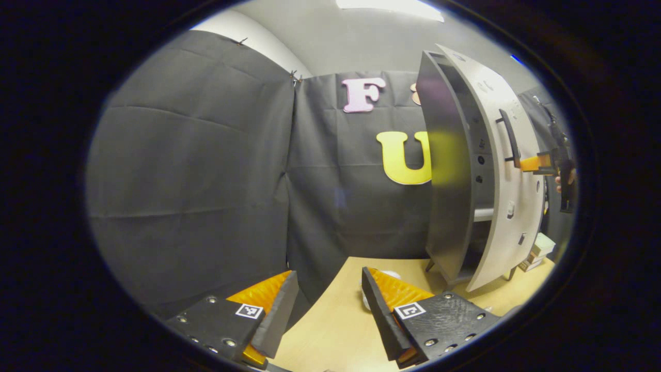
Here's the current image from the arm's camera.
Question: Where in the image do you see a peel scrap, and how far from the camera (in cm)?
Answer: not in view

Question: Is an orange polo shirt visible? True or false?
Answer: false

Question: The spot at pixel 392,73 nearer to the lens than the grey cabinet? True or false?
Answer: false

